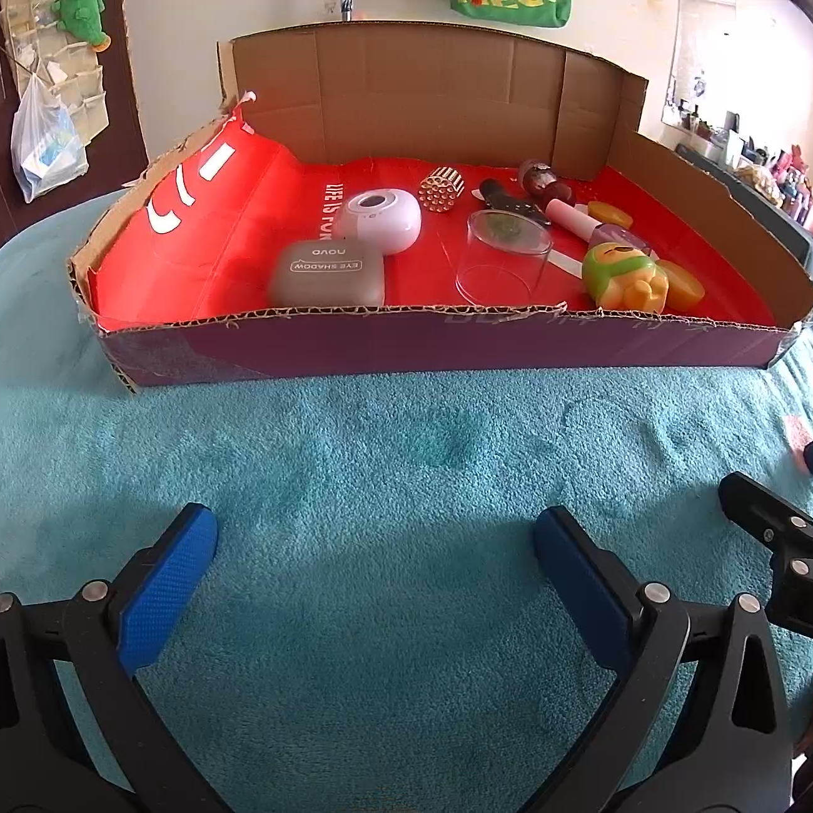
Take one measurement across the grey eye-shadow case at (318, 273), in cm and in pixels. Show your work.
Physical size ≈ 4.6 cm
Edges: (272, 273), (384, 273)
Size in the image = 384 - 272 = 112 px
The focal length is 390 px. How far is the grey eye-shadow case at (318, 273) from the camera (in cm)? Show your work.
Distance = focal length * physical size / size in the image = 390 * 4.6 / 112 = 16.0 cm
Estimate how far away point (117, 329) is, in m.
0.11
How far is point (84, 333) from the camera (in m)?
0.17
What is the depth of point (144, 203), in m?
0.13
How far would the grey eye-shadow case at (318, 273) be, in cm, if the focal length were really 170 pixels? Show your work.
Distance = focal length * physical size / size in the image = 170 * 4.6 / 112 = 7.0 cm
